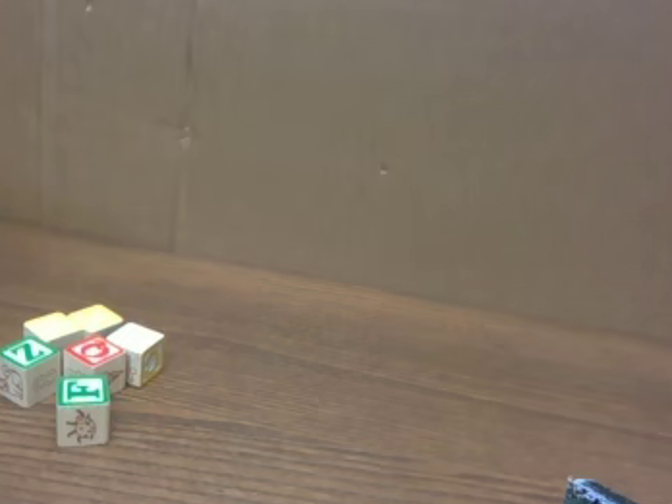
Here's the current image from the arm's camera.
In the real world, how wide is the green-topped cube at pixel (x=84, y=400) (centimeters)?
About 3.0 centimeters

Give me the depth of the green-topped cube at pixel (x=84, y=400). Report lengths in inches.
About 14.6 inches

